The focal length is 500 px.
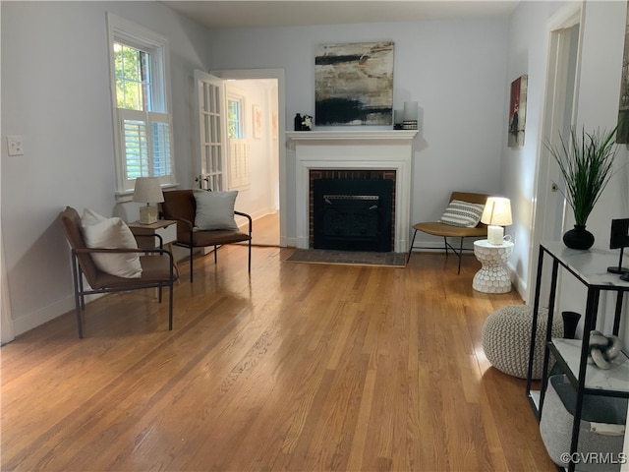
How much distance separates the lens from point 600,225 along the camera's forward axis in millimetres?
2436

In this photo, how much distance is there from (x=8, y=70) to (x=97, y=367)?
1921mm

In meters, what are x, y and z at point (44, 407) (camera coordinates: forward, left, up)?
(2.41, 1.30, -0.83)

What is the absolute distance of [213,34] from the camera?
5996 mm

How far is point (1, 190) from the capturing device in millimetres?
3115

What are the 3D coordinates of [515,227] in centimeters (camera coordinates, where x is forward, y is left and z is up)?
(466, -187, 8)

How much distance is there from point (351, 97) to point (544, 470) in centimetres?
459

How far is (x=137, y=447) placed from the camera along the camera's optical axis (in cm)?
210

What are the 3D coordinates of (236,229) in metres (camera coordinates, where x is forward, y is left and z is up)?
(4.90, 0.76, 0.06)

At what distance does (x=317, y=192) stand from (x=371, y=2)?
83.2 inches

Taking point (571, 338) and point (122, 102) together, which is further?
point (122, 102)

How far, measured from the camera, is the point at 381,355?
9.95 ft

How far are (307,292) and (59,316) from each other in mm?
1917

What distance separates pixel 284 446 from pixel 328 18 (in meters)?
4.66

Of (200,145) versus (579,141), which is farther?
(200,145)

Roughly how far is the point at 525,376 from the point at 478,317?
104 cm

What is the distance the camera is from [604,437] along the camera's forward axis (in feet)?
6.03

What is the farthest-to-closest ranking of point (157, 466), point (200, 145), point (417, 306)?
point (200, 145) → point (417, 306) → point (157, 466)

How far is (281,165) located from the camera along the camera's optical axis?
6.02m

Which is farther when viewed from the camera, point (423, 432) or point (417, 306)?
point (417, 306)

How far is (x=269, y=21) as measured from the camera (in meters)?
5.59

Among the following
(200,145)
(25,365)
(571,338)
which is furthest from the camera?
(200,145)

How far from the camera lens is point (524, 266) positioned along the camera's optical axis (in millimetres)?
4195
